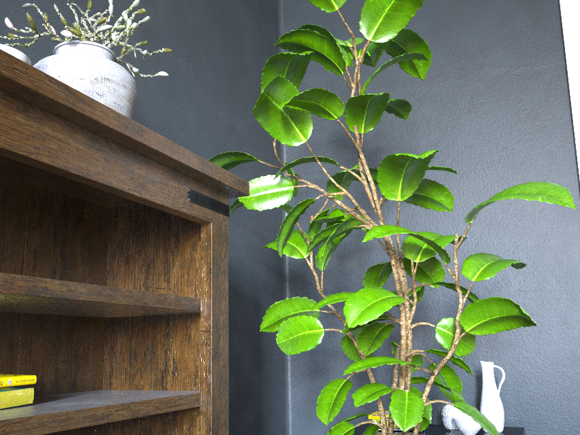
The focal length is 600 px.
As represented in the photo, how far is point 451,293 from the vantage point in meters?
2.69

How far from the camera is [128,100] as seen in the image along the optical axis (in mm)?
1366

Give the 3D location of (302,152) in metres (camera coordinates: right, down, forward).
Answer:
(0.07, -0.33, 3.11)

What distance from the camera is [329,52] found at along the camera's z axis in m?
1.93

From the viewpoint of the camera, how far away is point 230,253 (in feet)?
8.23

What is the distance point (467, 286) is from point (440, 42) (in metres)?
1.18

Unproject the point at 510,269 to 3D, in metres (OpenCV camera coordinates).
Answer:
(0.95, 0.23, 2.61)

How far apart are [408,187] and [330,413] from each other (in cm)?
74

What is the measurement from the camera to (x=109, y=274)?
171 centimetres

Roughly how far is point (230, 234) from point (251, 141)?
0.52 metres

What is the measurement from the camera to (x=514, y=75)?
9.08 feet

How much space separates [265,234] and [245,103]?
61 centimetres

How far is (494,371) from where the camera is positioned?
2556mm

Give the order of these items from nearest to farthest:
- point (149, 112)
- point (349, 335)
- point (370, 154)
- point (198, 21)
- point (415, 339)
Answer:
1. point (349, 335)
2. point (149, 112)
3. point (198, 21)
4. point (415, 339)
5. point (370, 154)

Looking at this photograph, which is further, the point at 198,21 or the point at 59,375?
the point at 198,21

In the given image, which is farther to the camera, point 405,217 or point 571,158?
point 405,217

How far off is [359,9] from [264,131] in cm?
82

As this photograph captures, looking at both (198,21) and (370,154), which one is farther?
(370,154)

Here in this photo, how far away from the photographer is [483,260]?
1.72m

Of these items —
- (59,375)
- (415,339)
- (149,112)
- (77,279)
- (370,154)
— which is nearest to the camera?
(59,375)

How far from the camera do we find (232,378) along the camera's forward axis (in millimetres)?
2412

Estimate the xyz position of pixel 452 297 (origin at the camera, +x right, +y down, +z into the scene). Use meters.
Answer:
(0.72, 0.36, 2.68)

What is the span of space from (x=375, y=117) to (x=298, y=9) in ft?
5.57
